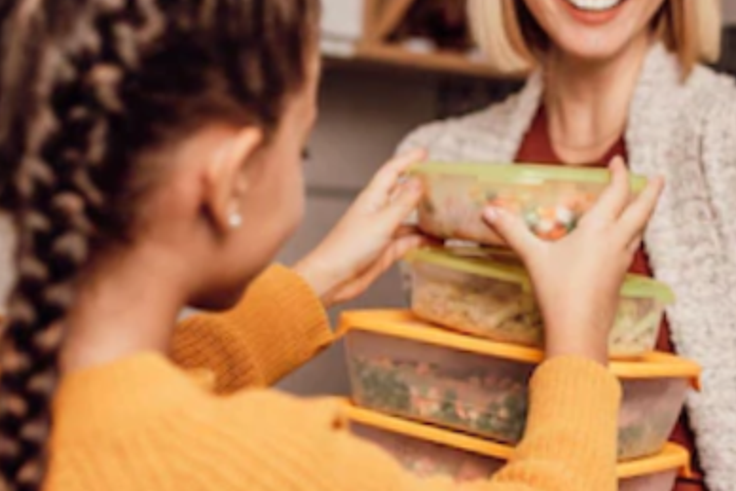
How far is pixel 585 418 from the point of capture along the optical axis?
2.91 ft

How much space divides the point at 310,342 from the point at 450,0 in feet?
5.07

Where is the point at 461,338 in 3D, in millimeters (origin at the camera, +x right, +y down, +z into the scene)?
(63, 62, 1050)

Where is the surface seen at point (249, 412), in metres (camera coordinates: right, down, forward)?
(-0.06, 0.08, 0.77)

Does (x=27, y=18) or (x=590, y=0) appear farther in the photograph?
(x=590, y=0)

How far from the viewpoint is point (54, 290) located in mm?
775

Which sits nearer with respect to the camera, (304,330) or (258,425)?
(258,425)

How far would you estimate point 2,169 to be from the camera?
0.80 metres

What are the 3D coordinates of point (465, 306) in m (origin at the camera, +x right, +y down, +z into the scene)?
(0.07, 0.04, 1.07)

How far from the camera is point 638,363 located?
1047 millimetres

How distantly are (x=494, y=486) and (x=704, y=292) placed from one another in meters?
0.54

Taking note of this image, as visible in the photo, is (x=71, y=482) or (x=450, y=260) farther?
(x=450, y=260)

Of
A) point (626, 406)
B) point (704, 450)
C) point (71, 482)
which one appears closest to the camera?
point (71, 482)

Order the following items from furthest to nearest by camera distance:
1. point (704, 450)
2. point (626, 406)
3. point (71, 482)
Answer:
point (704, 450), point (626, 406), point (71, 482)

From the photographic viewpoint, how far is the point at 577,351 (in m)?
0.93

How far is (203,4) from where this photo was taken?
0.80 meters

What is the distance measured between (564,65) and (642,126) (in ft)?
0.43

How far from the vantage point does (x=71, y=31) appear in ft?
2.52

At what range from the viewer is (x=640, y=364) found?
3.40 ft

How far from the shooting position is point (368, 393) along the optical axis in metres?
1.13

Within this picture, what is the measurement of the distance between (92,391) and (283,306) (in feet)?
1.21

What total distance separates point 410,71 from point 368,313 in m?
1.57

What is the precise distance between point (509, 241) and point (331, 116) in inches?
71.0
